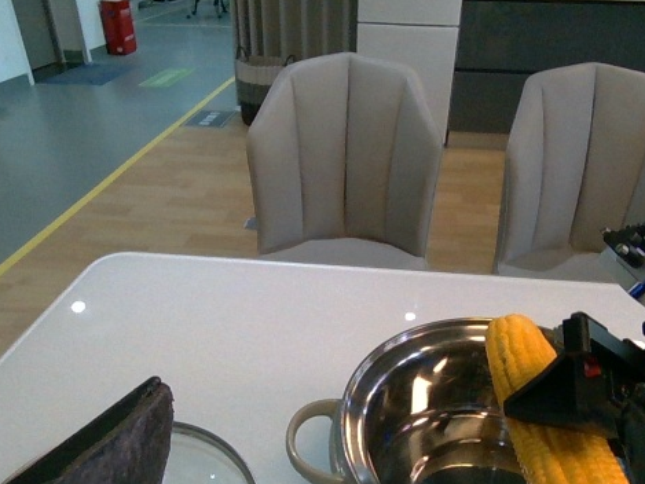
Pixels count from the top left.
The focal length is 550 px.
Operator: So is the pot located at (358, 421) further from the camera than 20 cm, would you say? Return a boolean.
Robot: true
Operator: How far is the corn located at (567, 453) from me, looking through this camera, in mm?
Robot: Around 267 mm.
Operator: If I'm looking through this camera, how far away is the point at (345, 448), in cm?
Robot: Looks like 34.3 cm.
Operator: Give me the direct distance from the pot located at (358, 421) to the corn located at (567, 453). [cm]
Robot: Around 14.2 cm, point to point.
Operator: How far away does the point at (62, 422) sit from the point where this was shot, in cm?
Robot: Maybe 55.8 cm.
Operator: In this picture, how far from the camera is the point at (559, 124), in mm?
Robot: 1315 mm or so.
